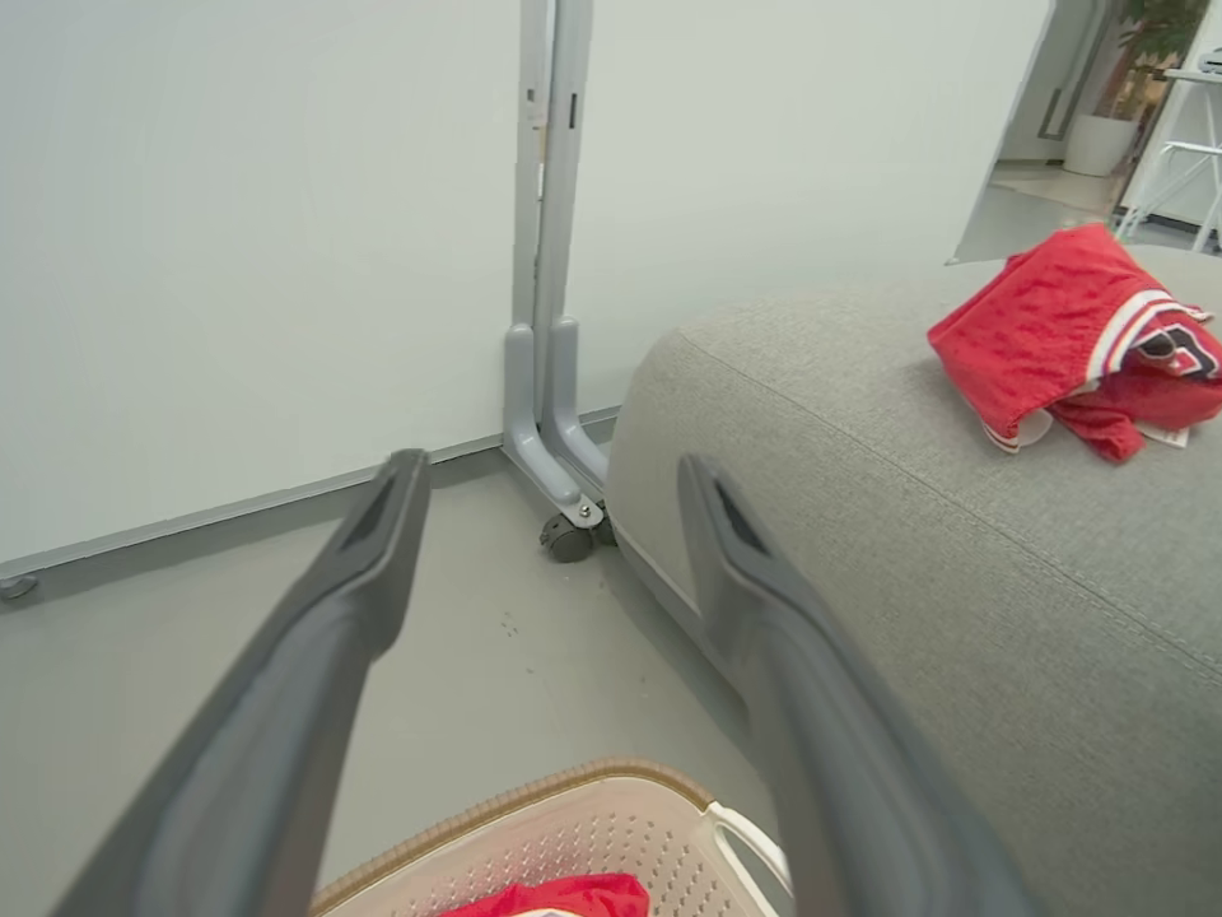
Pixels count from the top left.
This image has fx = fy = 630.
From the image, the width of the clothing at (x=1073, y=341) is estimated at 135mm.
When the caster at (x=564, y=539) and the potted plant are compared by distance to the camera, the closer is the caster.
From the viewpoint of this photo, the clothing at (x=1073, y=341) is 360mm away.
